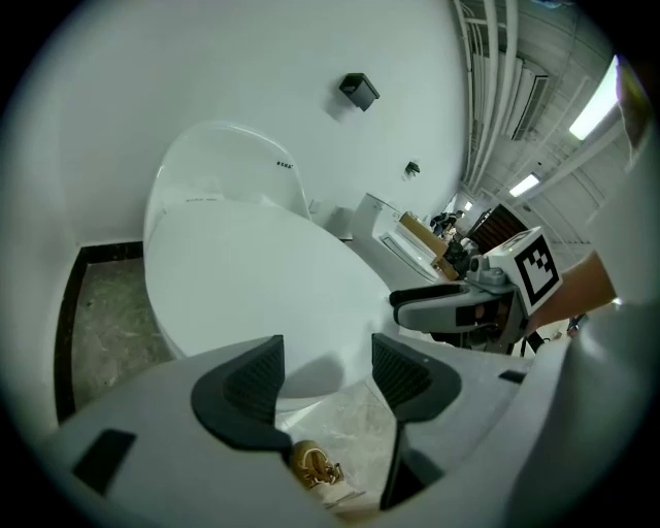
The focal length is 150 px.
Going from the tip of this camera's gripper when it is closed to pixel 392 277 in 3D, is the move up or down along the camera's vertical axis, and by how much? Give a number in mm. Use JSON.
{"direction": "down", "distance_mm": 58}

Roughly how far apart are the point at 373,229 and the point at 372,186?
0.496 meters

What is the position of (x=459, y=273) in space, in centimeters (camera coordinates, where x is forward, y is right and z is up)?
(357.4, 357.2, -34.9)

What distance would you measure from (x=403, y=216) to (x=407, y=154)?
3.616 ft

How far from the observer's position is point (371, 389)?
1.798 ft

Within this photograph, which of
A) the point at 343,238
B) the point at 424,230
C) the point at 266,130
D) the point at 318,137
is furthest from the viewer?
the point at 424,230

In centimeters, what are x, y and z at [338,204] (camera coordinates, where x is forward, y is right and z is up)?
(114.0, 6.8, 42.9)

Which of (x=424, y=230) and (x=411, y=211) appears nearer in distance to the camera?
(x=424, y=230)

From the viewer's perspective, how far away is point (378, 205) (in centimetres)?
95.1

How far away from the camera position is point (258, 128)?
1.593ft

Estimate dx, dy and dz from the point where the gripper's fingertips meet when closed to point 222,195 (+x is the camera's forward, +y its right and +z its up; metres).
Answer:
(0.221, -0.278, 0.219)

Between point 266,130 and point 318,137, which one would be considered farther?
point 318,137

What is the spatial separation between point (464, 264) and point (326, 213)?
4403mm

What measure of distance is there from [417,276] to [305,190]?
845 millimetres

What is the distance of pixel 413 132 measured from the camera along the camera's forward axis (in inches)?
39.94

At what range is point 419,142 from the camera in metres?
1.169

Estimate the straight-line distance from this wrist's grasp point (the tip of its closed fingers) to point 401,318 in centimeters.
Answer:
7.1

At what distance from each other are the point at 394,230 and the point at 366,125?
31.80 inches

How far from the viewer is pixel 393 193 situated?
5.044ft

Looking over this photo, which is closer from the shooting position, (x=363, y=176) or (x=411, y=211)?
(x=363, y=176)

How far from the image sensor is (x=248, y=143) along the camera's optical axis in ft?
1.020

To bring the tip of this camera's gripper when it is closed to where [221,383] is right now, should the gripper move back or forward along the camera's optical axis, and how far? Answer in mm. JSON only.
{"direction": "back", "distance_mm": 73}

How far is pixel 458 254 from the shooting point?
12.481 feet

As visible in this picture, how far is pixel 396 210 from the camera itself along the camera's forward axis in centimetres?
111.3

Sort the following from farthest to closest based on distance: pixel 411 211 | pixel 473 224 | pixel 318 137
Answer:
pixel 473 224 > pixel 411 211 > pixel 318 137

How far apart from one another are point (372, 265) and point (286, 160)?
2.812 feet

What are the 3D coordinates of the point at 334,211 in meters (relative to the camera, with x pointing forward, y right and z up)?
(1.168, 0.037, 0.380)
